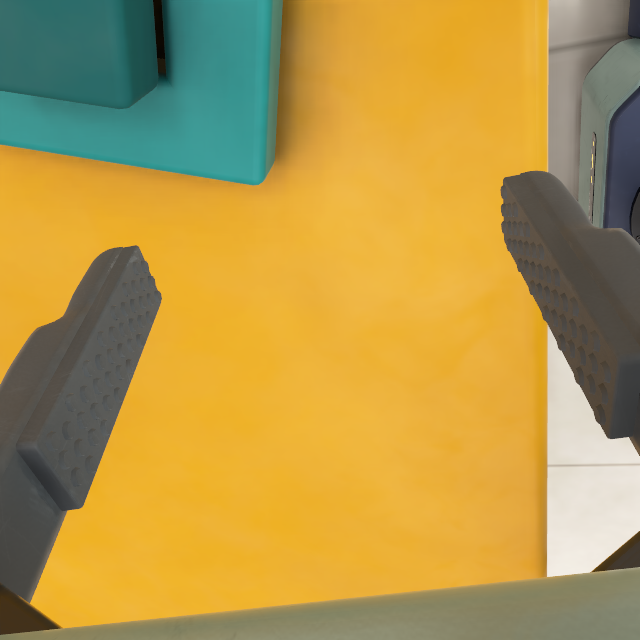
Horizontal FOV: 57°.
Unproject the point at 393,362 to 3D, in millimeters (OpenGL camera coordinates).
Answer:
(34, -20, -272)

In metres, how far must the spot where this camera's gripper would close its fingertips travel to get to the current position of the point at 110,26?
0.085

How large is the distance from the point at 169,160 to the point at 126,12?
55mm

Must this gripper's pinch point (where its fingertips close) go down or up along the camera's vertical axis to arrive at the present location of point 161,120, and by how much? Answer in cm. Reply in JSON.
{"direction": "up", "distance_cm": 4.9}

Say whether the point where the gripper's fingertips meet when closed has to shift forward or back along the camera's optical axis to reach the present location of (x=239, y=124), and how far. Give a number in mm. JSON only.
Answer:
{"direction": "forward", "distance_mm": 59}

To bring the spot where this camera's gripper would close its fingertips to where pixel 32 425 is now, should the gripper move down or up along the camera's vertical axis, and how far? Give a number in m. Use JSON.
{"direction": "down", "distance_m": 0.034}

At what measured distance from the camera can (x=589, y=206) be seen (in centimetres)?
79.8

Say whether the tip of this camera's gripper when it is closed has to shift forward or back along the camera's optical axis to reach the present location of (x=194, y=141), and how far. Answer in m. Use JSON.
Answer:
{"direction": "forward", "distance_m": 0.066}

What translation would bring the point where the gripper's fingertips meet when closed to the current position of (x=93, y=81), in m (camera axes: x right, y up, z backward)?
(-0.064, 0.049, -0.032)

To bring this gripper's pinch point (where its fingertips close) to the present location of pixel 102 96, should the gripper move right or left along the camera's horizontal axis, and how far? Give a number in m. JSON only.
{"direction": "left", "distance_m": 0.062}

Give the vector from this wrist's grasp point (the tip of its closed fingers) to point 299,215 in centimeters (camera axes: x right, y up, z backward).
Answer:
(-0.8, 2.4, -10.1)

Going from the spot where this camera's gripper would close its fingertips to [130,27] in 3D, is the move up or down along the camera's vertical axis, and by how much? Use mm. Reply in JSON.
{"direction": "up", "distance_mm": 62}

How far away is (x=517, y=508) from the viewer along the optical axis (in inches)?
12.61

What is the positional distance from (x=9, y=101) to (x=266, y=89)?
0.090 m

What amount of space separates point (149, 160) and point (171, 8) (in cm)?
5.1

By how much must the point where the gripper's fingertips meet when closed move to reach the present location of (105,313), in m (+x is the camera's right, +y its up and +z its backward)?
(-0.041, -0.016, 0.021)

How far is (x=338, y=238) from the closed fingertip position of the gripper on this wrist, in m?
0.106

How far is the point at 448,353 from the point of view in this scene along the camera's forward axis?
0.867 feet

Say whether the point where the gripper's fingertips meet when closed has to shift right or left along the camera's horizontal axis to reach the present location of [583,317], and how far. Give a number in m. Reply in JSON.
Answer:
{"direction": "right", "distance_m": 0.039}

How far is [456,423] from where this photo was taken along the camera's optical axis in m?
0.289
